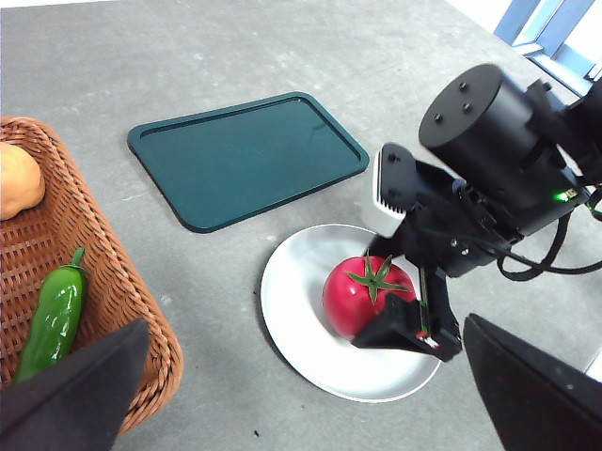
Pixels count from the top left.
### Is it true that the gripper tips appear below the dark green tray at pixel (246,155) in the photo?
yes

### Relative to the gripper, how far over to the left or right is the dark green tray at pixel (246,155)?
77 millimetres left

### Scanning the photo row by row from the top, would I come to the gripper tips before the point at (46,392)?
yes

